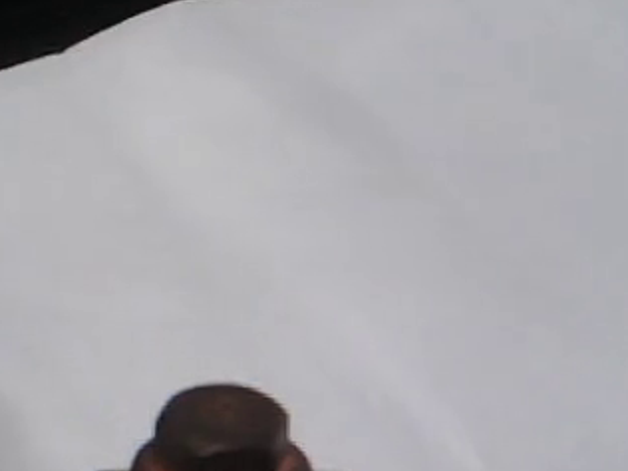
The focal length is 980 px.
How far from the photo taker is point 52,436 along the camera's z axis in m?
0.38

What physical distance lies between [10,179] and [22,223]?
28mm

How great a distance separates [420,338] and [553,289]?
8.8cm

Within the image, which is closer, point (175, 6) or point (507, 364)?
point (507, 364)

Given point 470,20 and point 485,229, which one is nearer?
point 485,229

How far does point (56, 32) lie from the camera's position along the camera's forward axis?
53.5 cm

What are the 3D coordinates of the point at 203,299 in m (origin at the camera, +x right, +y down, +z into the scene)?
(-0.051, 0.029, 0.450)

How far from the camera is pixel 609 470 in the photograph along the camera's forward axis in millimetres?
458

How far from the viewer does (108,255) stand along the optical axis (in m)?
0.45

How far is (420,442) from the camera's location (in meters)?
0.43

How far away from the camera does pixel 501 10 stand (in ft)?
2.19

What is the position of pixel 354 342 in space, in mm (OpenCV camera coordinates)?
(19, 50, 460)

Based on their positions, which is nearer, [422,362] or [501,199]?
[422,362]

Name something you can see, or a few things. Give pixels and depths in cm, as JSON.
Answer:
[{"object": "sleeved bolt", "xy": [221, 446], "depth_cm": 9.6}]

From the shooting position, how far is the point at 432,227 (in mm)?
520

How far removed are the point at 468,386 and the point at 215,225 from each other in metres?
0.14

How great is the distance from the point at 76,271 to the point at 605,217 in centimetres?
29.8

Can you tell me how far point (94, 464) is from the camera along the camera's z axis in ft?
1.24
